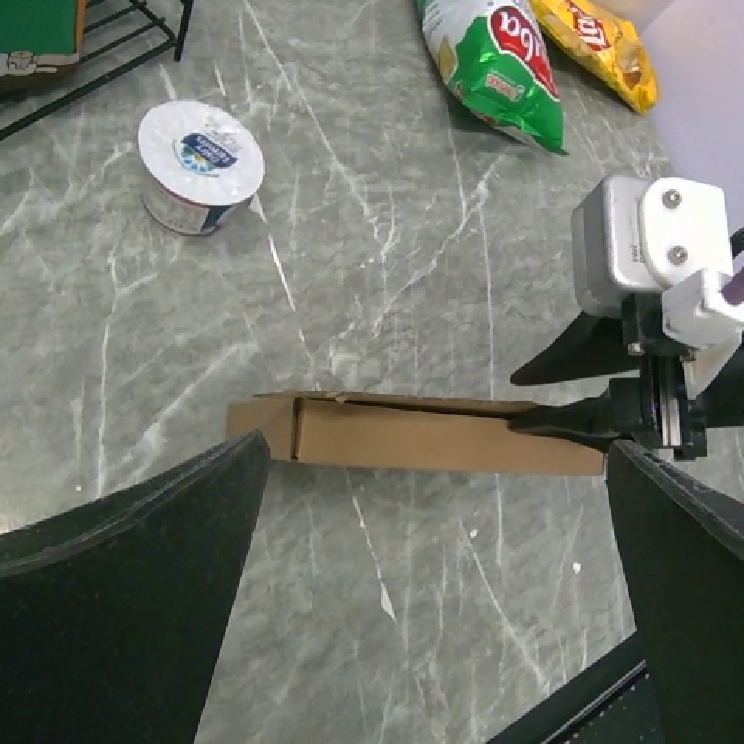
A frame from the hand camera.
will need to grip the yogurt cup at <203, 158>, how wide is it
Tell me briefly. About 0.069 m across.
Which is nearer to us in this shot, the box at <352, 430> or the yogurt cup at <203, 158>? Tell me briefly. The box.
